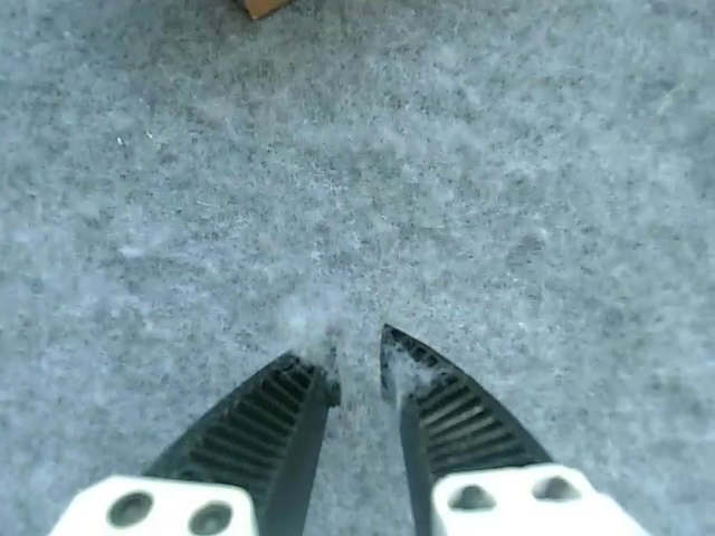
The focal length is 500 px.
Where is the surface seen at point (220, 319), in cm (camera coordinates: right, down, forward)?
(-3.7, 1.4, 13.7)

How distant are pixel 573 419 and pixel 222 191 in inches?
4.38

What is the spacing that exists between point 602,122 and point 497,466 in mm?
99

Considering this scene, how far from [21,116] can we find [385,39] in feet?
0.34

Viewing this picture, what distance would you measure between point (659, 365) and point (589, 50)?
0.09 metres

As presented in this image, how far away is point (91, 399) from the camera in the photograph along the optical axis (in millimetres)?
137

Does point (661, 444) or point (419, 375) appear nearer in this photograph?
point (419, 375)

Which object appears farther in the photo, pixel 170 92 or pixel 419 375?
pixel 170 92

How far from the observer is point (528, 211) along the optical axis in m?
0.14

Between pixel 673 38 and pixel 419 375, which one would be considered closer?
pixel 419 375

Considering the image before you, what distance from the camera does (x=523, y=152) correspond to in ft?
0.45

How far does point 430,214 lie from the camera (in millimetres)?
136

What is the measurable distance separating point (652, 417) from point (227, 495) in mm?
111

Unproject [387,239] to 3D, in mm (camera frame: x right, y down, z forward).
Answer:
(8, -8, 136)

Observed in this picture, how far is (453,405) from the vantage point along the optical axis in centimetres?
9.8

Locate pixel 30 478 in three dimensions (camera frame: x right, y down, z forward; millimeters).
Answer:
(-88, 57, 136)

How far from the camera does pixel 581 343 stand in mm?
133

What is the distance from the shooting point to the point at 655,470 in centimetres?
12.9

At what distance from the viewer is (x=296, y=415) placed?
10.3 cm

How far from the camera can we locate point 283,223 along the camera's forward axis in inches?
5.42
